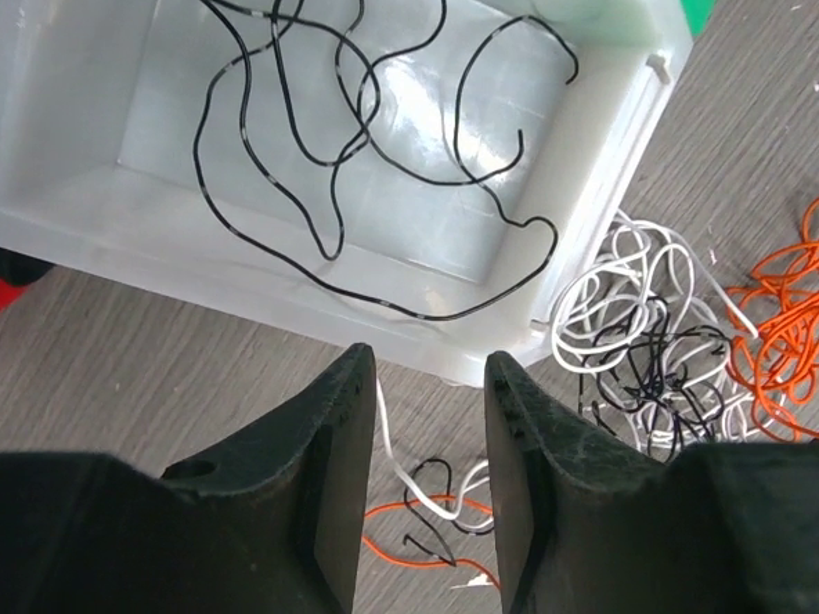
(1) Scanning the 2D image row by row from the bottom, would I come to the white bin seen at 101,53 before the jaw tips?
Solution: No.
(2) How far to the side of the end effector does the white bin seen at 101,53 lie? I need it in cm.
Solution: With respect to the gripper tips, the lateral displacement of the white bin seen at 101,53 is 9.8cm left.
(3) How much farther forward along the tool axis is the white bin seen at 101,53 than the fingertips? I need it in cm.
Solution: The white bin seen at 101,53 lies ahead of the gripper tips, along the gripper axis, by 8.5cm.
